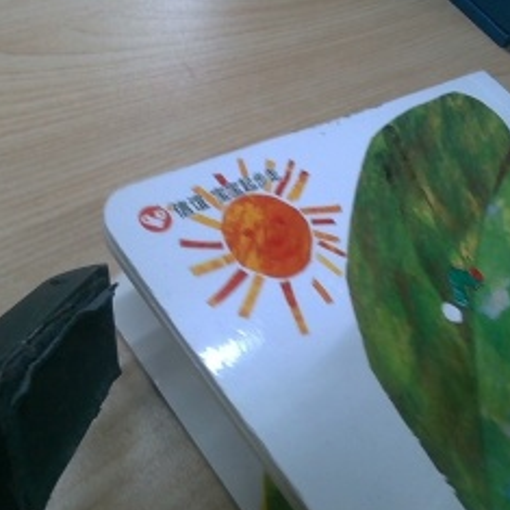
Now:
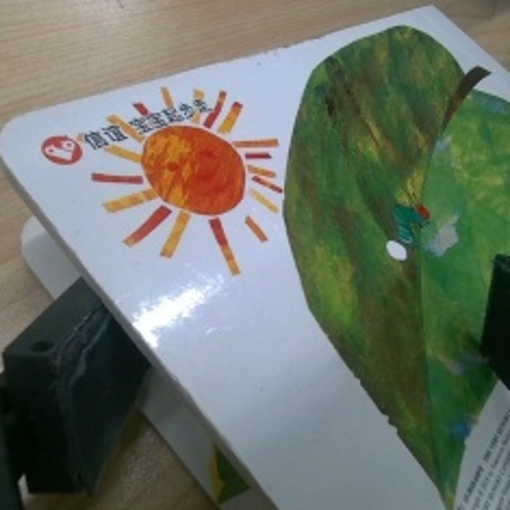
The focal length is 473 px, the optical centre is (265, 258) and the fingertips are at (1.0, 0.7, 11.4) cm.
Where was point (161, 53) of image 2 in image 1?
[226, 119]
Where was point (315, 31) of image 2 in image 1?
[371, 98]
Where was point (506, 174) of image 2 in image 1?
out of view
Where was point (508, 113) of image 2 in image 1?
out of view
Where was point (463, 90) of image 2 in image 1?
out of view
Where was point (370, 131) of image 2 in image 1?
[425, 196]
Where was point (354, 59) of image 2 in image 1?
[410, 127]
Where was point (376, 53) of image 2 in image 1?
[430, 120]
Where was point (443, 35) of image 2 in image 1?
[494, 101]
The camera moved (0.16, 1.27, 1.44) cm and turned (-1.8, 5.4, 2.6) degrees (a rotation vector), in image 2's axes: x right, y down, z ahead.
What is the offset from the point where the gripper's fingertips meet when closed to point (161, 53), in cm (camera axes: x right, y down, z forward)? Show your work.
Same point in image 1: (226, 119)
Lens distortion: small
Without the rotation = (226, 119) rotated by (1.8, -5.4, -2.6) degrees = (173, 104)
Disparity in y = 104 - 53 = 51 px
Pixels from centre = 104 - 258 = -154 px
Depth = (focal length × move down - pixels from centre × move ahead) / disparity = (473 × 1.27 - (-154) × 1.44) / 51 = (600.71 - (-221.76)) / 51 = 822.47 / 51 = 16.1 cm
Right of the camera = (x - centre x) × depth / focal length = (161 - 265) × 16.1 / 473 = -3.5 cm
Down from the camera = (y - centre y) × depth / focal length = (53 - 258) × 16.1 / 473 = -7.0 cm
From the fingertips = (right, down, depth) - fingertips = (-3.5, -7.0, 16.1) - (1.0, 0.7, 11.4) = (-4.5, -7.7, 4.7) cm
Between the fingers? no
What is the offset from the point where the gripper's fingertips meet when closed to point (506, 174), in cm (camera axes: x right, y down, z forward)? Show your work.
Same point in image 1: out of view, so can't triangulate
Depth ≈ 13.9 cm
Right of the camera = (x - centre x) × depth / focal length = (506 - 265) × 13.9 / 473 = 7.1 cm
Down from the camera = (y - centre y) × depth / focal length = (174 - 258) × 13.9 / 473 = -2.5 cm
From the fingertips = (right, down, depth) - fingertips = (7.1, -2.5, 13.9) - (1.0, 0.7, 11.4) = (6.1, -3.2, 2.5) cm
Between the fingers? no
